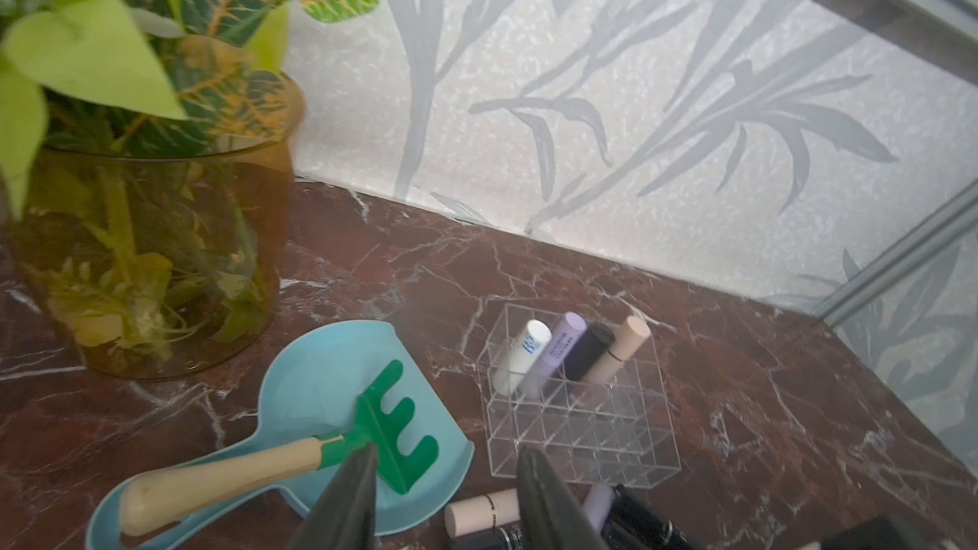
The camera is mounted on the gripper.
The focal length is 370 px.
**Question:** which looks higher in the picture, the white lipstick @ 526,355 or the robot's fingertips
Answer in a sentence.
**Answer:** The white lipstick @ 526,355 is higher in the picture.

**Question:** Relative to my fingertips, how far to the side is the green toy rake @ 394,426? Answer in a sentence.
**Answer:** The lateral move that lines the hand up with the green toy rake @ 394,426 is 3.5 cm to the left.

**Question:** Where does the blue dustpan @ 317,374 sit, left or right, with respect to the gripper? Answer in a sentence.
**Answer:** Horizontally, the blue dustpan @ 317,374 is offset from the gripper to the left.

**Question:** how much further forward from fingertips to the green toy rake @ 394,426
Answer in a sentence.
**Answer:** Depth-wise, along the approach, the green toy rake @ 394,426 lies in front of the fingers by 11.7 cm.

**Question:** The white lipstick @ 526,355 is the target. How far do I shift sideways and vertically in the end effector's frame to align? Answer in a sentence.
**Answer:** Aligning the claw with the white lipstick @ 526,355 in the gripper's own frame takes 6.0 cm to the right and 9.7 cm down.

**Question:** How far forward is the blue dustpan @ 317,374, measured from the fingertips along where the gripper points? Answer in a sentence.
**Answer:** The forward distance from the fingertips along the gripper's pointing direction to the blue dustpan @ 317,374 is 15.4 cm.

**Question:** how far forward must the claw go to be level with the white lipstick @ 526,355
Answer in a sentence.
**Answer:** The axial distance from the jaws to the white lipstick @ 526,355 is 15.2 cm.

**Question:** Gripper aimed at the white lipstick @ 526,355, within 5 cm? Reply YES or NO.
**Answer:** NO

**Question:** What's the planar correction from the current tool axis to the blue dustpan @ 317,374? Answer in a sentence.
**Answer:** Aligning the claw with the blue dustpan @ 317,374 in the gripper's own frame takes 9.8 cm to the left and 11.6 cm down.

